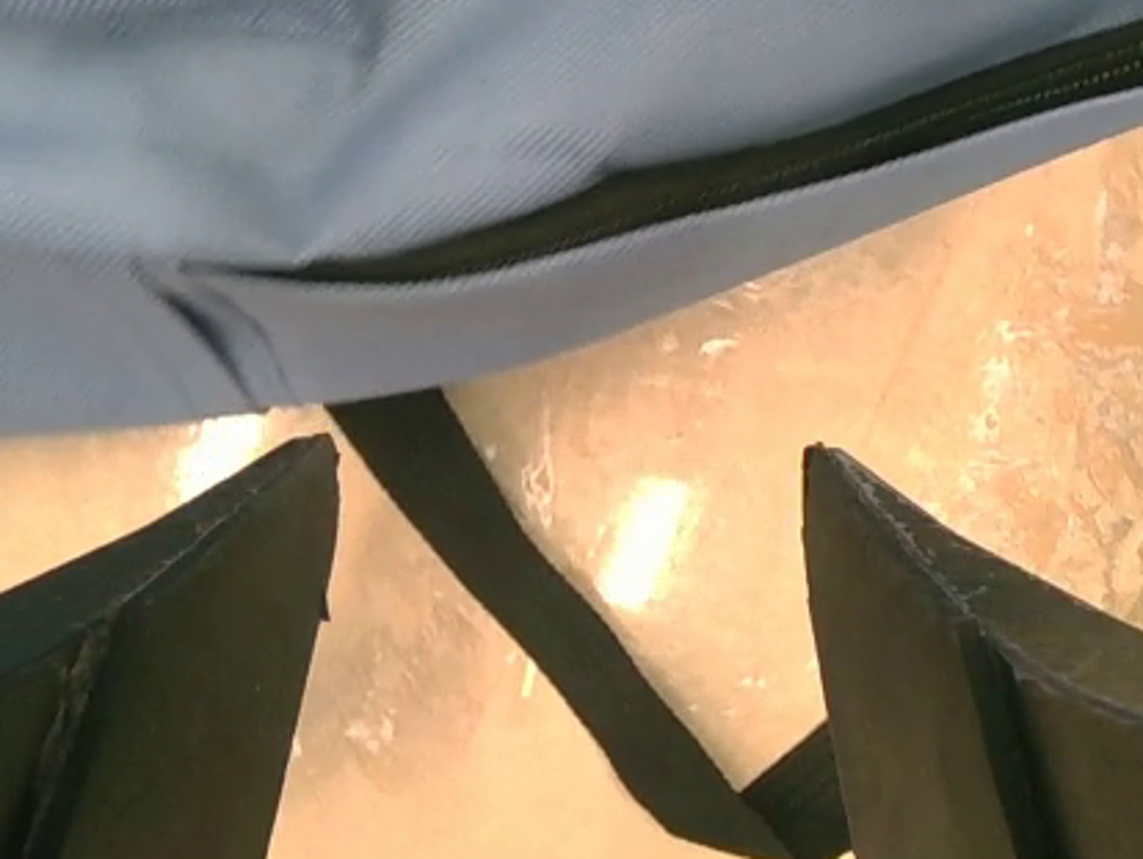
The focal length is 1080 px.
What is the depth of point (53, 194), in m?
0.14
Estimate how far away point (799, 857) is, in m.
0.26
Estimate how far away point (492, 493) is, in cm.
24.9
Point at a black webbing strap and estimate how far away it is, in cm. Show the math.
Location: (409, 437)
Edges: (334, 421), (834, 856)
Apparent size = sqrt((834 - 334)^2 + (856 - 421)^2) = 663 px
Physical size: about 16.0 cm
Distance = focal length * physical size / apparent size = 1080 * 16.0 / 663 = 26.1 cm
